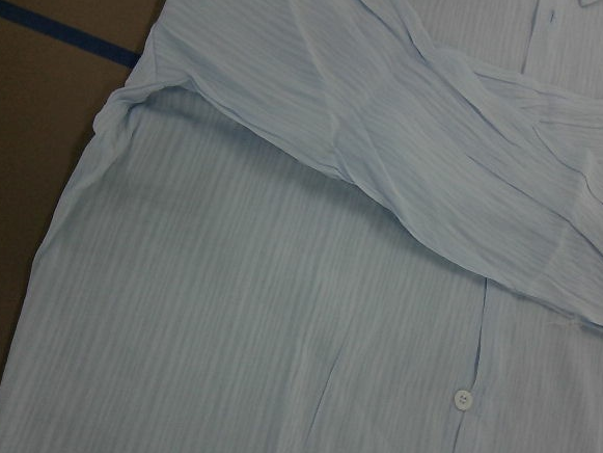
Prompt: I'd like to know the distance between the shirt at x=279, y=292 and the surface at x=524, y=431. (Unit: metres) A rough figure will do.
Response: approx. 0.19 m

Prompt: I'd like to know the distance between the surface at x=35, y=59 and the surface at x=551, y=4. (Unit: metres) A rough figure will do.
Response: approx. 0.37 m

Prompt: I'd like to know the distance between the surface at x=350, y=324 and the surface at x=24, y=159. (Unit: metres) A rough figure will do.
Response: approx. 0.20 m

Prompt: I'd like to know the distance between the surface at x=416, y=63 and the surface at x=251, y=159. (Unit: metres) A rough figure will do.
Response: approx. 0.14 m

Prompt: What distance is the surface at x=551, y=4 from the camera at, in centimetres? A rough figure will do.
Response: approx. 39 cm

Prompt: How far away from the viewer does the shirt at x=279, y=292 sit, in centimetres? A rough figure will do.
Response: approx. 28 cm

